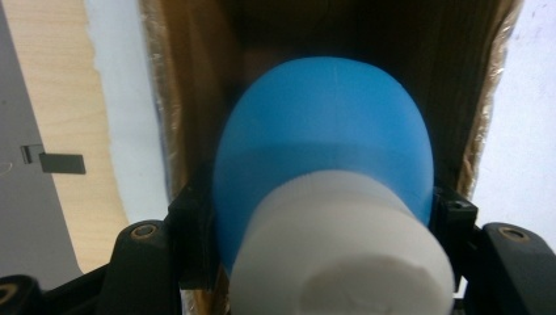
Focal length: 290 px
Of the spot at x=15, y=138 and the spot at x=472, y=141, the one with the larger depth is the spot at x=15, y=138.
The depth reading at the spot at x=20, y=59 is 0.257 m.
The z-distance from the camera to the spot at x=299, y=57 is 0.232 m.
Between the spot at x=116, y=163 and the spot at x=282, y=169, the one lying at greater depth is the spot at x=116, y=163.
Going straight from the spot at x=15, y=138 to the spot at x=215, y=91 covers 0.326 m.
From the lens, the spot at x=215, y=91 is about 0.127 m away.
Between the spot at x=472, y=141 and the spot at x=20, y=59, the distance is 0.350 m.
